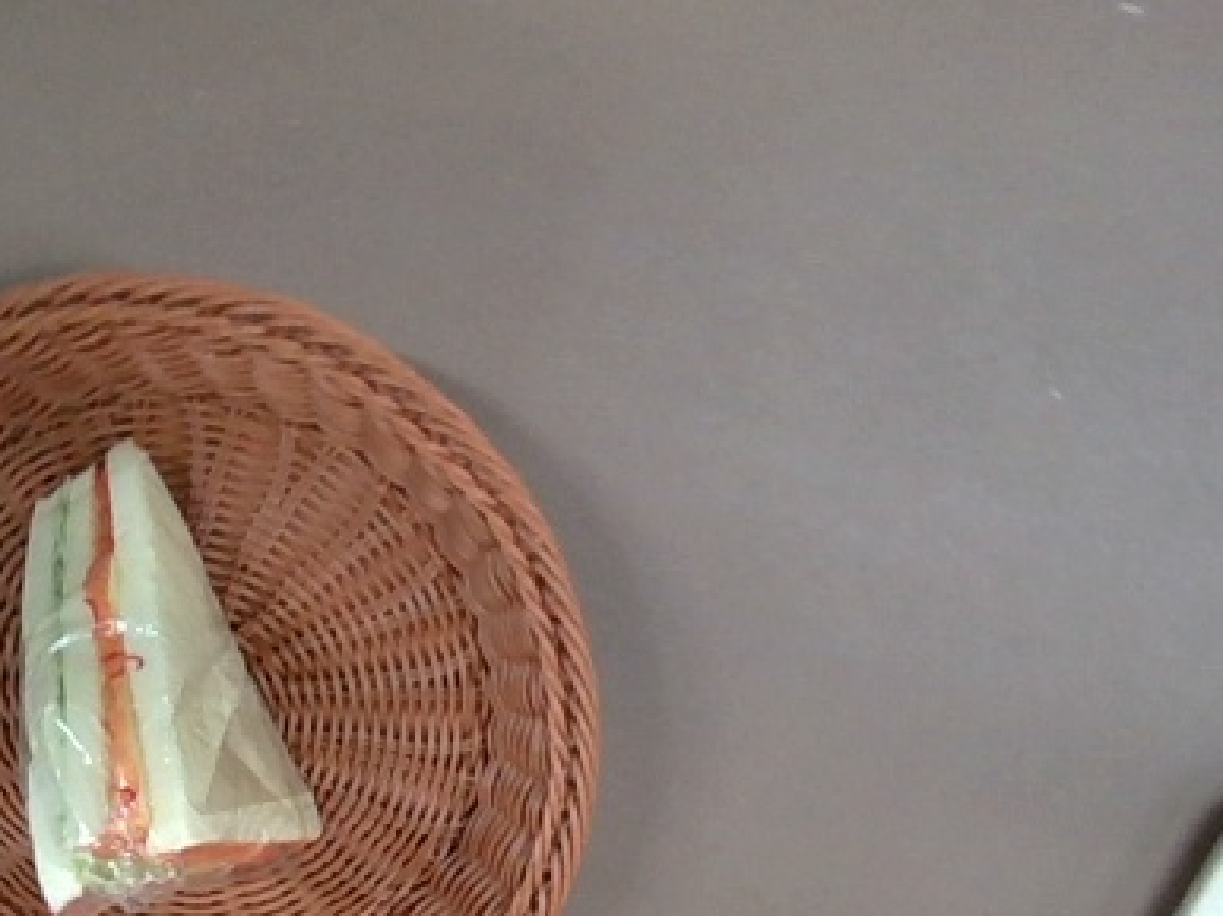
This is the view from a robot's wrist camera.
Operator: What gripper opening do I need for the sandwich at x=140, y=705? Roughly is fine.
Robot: 8 cm.
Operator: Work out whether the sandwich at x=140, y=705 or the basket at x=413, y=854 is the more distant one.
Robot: The basket.
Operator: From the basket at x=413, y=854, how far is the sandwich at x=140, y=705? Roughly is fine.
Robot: 14 cm.
